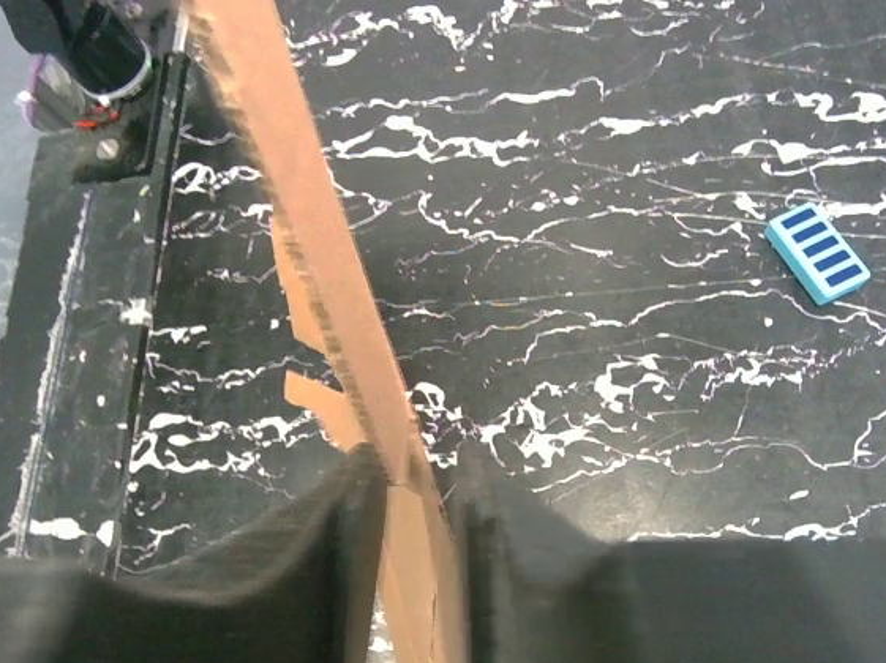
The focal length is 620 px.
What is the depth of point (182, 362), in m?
0.432
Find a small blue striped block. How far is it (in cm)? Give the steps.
Position in the image: (826, 267)
Edges: (787, 212), (846, 292)
Size in pixels = sqrt((846 - 787)^2 + (292 - 212)^2) = 99 px
Physical size: about 5.9 cm
Distance = focal length * physical size / size in pixels = 620 * 5.9 / 99 = 36.9 cm
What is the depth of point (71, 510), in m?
0.414
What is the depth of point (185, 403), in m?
0.421
